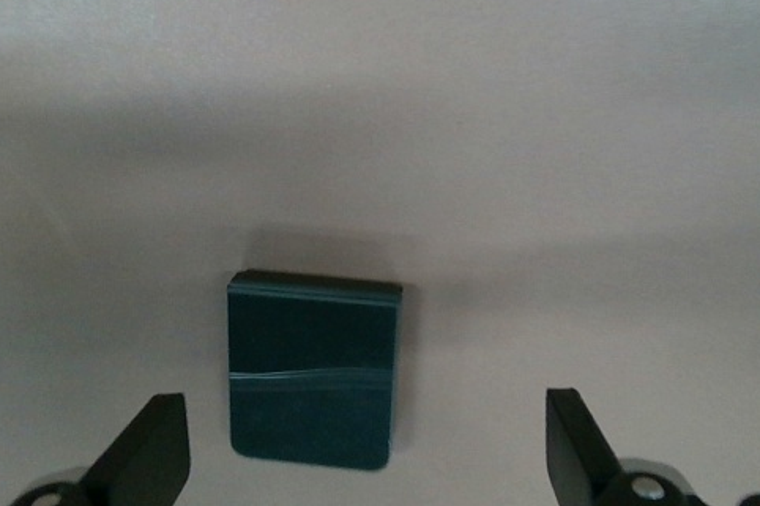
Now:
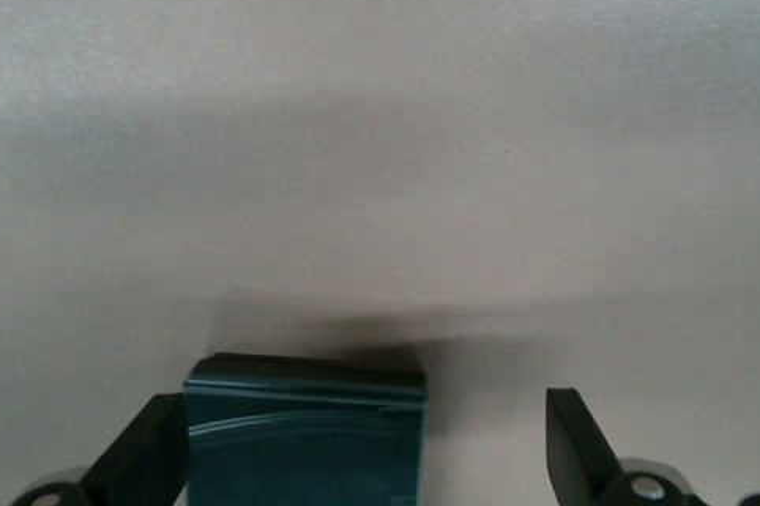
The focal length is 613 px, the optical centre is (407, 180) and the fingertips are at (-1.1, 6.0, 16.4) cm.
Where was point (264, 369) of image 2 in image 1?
[284, 280]
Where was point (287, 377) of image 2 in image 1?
[302, 285]
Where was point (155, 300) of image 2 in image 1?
[205, 228]
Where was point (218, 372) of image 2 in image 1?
[250, 281]
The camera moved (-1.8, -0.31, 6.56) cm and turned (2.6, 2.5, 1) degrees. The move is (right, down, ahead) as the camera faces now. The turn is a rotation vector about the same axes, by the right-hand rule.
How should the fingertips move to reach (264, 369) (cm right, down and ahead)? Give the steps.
In image 1: (284, 280)
Lens distortion: small
Without the rotation = (284, 280) rotated by (-2.6, -2.5, -1) degrees = (257, 312)
Disparity in y = 312 - 369 = -57 px
Pixels from centre = 312 - 180 = 132 px
Depth = (focal length * move down - pixels from centre * move ahead) / disparity = (613 * (-0.31) - 132 * 6.56) / (-57) = (-190.03 - 865.92) / (-57) = -1055.95 / (-57) = 18.5 cm
Right of the camera = (x - centre x) * depth / focal length = (264 - 407) * 18.5 / 613 = -4.3 cm
Down from the camera = (y - centre y) * depth / focal length = (369 - 180) * 18.5 / 613 = 5.7 cm
From the fingertips = (right, down, depth) - fingertips = (-4.3, 5.7, 18.5) - (-1.1, 6.0, 16.4) = (-3.2, -0.3, 2.1) cm
Between the fingers? no
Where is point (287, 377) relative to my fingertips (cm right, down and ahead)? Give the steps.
In image 1: (302, 285)
Lens distortion: small
Without the rotation = (302, 285) rotated by (-2.6, -2.5, -1) degrees = (275, 317)
Disparity in y = 317 - 377 = -60 px
Pixels from centre = 317 - 180 = 137 px
Depth = (focal length * move down - pixels from centre * move ahead) / disparity = (613 * (-0.31) - 137 * 6.56) / (-60) = (-190.03 - 898.72) / (-60) = -1088.75 / (-60) = 18.1 cm
Right of the camera = (x - centre x) * depth / focal length = (287 - 407) * 18.1 / 613 = -3.5 cm
Down from the camera = (y - centre y) * depth / focal length = (377 - 180) * 18.1 / 613 = 5.8 cm
From the fingertips = (right, down, depth) - fingertips = (-3.5, 5.8, 18.1) - (-1.1, 6.0, 16.4) = (-2.4, -0.2, 1.7) cm
Between the fingers? no
